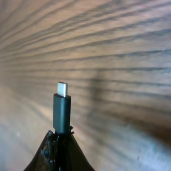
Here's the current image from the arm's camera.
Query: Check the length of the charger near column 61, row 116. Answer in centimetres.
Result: I'd say 2.8 centimetres.
